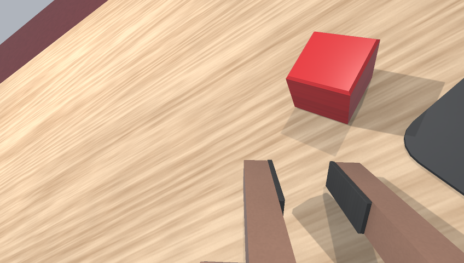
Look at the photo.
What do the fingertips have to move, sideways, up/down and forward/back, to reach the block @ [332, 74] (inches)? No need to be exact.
Right: 1 inch, up: 2 inches, forward: 0 inches
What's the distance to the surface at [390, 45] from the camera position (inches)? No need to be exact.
5 inches
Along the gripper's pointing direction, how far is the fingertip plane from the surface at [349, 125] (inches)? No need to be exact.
1 inch
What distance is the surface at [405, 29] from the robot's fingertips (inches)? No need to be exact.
4 inches
